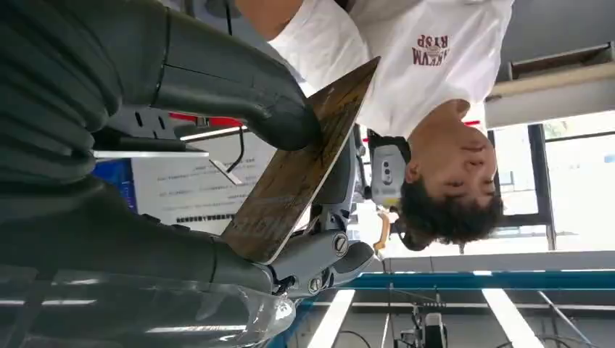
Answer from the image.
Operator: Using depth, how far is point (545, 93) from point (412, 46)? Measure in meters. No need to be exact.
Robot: 2.4 metres.
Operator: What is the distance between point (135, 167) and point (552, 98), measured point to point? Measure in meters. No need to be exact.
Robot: 6.9 metres.
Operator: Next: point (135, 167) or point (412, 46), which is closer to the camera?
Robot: Point (412, 46).
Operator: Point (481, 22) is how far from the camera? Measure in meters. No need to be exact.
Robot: 0.6 metres.
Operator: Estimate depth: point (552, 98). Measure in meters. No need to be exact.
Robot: 2.3 metres.
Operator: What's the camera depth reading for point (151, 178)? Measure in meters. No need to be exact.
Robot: 6.4 metres.
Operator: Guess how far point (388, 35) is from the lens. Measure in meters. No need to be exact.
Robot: 0.6 metres.
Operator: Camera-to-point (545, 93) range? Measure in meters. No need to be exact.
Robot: 2.4 metres.
